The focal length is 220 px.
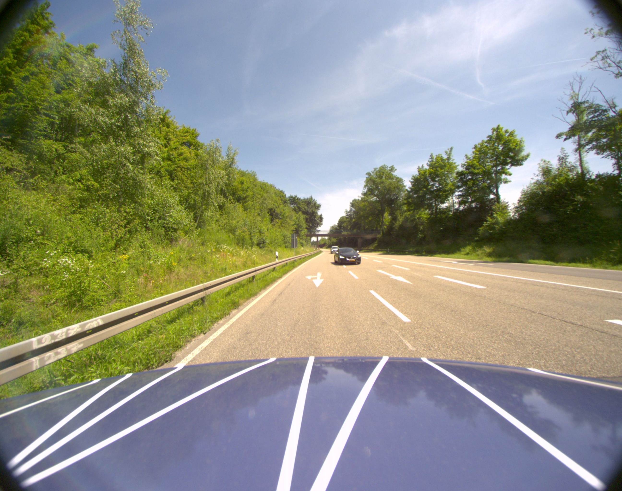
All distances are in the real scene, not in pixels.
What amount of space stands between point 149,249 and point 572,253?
27015mm

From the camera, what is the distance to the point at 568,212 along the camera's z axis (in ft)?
53.8

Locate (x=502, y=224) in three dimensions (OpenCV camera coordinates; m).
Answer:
(20.22, -2.50, 23.24)

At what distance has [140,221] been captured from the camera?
11.1 metres

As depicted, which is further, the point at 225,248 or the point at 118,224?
the point at 225,248

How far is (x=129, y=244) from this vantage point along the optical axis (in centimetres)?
980

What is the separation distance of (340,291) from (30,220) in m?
9.99

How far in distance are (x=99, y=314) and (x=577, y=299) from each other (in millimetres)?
12414

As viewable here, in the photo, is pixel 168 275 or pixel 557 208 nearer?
pixel 168 275

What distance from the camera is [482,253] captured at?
23.0 metres

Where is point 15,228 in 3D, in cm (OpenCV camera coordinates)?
(-808, -52, 595)

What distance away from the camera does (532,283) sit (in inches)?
320

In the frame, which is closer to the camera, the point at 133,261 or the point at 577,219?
the point at 133,261

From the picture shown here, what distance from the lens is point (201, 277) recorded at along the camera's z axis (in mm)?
10757

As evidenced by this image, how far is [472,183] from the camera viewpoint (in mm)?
25693

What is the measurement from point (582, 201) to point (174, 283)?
86.3ft

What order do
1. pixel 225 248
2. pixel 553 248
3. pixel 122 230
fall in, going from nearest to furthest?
pixel 122 230 < pixel 225 248 < pixel 553 248

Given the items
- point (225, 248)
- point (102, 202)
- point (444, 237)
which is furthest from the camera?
point (444, 237)

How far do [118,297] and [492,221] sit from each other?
3117cm

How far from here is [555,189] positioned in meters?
17.7

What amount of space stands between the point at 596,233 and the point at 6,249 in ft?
93.5

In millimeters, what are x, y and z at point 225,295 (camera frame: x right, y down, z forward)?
(-2872, 1571, 7252)

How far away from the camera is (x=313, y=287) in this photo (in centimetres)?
898
